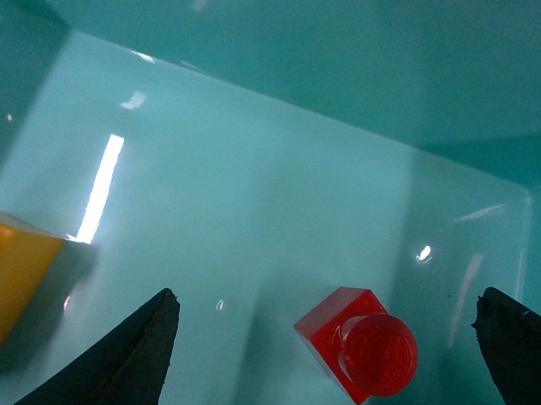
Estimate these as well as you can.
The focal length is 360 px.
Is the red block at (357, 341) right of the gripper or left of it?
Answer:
It's right for the red block at (357, 341).
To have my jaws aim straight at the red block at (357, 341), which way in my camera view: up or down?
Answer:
Down, in its own frame.
